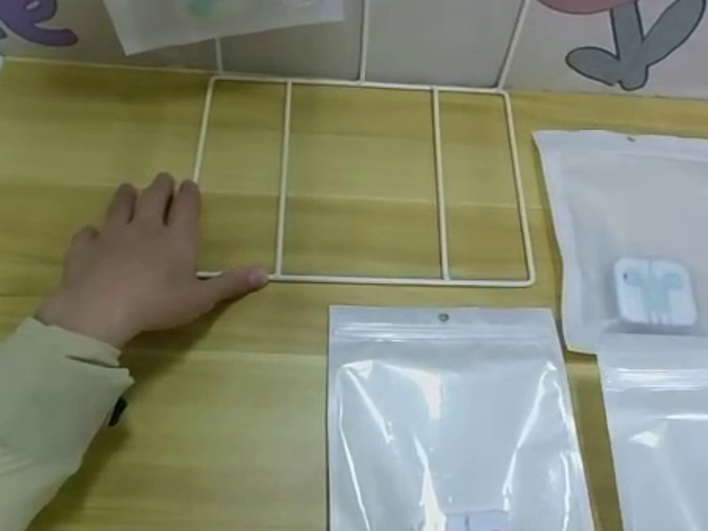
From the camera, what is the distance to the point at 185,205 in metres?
0.501

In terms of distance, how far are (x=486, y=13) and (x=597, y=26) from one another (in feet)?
0.310

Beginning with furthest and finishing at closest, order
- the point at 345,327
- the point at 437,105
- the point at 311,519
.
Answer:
1. the point at 437,105
2. the point at 345,327
3. the point at 311,519

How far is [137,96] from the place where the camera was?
59.1cm

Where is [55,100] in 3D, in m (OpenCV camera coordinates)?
(-0.236, -0.146, 0.581)

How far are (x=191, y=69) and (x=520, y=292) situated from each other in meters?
0.338

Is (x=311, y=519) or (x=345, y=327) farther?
(x=345, y=327)

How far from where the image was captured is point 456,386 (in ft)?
1.556

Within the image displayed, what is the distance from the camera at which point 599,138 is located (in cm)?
59.5

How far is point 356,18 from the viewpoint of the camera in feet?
1.809

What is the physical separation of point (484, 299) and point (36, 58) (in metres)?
0.416

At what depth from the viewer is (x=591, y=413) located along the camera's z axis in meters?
0.478

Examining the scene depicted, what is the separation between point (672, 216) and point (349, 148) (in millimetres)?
261

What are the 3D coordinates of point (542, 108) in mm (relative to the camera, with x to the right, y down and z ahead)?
(163, -151, 613)

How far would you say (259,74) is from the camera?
1.978 feet

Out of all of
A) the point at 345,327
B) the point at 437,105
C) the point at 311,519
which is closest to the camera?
the point at 311,519

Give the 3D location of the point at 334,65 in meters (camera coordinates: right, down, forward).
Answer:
(-0.016, -0.186, 0.598)

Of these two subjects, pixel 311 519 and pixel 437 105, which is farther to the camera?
pixel 437 105

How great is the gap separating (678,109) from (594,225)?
0.178 metres

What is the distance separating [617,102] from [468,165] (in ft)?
0.526

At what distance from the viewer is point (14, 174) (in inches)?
21.46

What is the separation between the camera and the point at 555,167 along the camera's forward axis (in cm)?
57.0

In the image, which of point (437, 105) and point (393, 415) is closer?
point (393, 415)
